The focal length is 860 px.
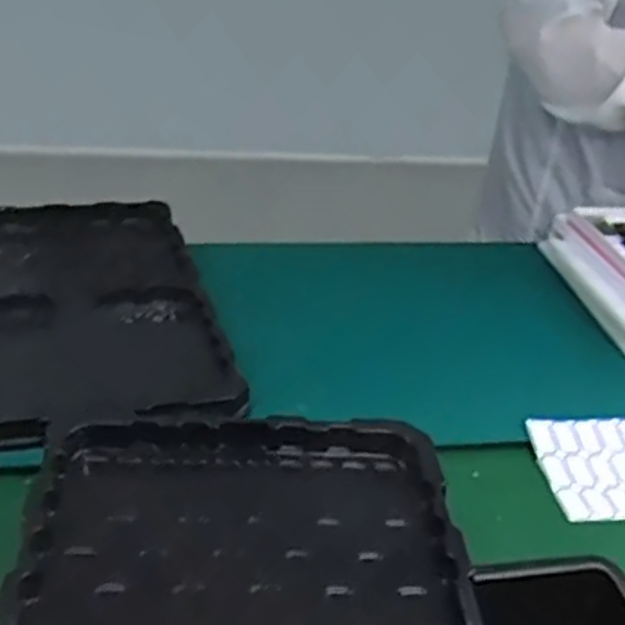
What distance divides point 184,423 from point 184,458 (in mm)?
28

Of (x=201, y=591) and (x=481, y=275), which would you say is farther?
(x=481, y=275)

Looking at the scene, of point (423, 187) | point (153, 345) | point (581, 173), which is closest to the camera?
point (153, 345)

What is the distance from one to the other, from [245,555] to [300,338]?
56.9cm

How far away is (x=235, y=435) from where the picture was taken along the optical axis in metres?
0.687

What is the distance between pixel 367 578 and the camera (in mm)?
590

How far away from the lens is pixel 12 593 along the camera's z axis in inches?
20.64

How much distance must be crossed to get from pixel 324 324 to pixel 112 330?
1.053 feet

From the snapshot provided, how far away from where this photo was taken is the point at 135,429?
26.45 inches

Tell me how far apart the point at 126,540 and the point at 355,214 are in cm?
181.8

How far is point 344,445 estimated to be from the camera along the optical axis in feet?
2.277

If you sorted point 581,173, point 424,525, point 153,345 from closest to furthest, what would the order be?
point 424,525
point 153,345
point 581,173

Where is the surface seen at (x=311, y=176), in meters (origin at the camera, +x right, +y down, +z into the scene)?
(-0.002, -0.365, 2.328)

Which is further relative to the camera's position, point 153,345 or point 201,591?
point 153,345

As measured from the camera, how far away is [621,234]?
1.110 metres

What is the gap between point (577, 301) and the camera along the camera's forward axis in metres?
1.106

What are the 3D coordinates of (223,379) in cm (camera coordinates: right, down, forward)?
(-8.9, 6.7, 86.2)

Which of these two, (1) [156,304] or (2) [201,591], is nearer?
(2) [201,591]

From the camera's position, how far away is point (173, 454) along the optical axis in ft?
2.239

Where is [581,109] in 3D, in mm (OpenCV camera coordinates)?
(335, -253, 1082)

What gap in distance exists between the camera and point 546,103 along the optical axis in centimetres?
111.7

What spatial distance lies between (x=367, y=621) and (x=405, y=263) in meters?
0.683

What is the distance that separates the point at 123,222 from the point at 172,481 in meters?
0.586
